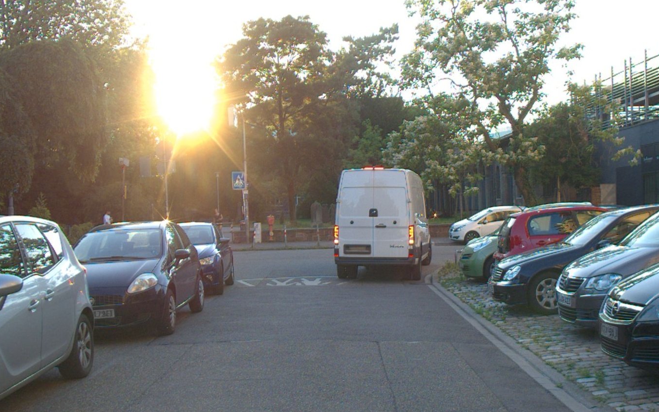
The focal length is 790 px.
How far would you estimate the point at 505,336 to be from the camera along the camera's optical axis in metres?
10.4

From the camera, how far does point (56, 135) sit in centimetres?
1879

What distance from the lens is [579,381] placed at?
7.59 m

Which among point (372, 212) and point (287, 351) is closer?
point (287, 351)

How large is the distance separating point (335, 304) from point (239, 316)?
1995 millimetres

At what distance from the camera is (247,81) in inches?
2130

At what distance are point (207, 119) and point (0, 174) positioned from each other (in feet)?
127

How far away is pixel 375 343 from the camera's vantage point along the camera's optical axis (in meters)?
9.76

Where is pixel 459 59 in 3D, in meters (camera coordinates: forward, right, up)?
(32.95, 5.46, 5.86)

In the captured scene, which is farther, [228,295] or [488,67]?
[488,67]

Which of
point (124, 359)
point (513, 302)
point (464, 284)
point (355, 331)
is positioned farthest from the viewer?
point (464, 284)

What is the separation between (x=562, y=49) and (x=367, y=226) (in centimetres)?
1919

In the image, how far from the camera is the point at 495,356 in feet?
29.7

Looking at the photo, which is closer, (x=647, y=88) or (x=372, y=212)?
(x=372, y=212)

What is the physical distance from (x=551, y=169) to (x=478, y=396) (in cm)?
4202

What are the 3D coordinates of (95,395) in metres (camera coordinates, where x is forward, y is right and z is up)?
(7.13, -2.08, -1.61)

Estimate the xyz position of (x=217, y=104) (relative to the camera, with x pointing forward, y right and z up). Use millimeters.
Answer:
(54514, -7681, 6641)

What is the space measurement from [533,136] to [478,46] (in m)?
6.50

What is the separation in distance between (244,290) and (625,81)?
1505 inches

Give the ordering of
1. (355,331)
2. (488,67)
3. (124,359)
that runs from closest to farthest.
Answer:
(124,359)
(355,331)
(488,67)

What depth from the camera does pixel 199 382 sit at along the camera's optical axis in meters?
7.49

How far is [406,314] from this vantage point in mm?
12527

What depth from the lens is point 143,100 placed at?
48.2m
